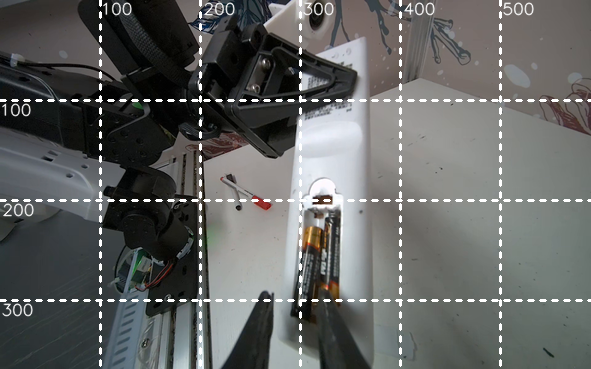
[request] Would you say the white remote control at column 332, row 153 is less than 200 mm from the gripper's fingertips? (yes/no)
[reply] Yes.
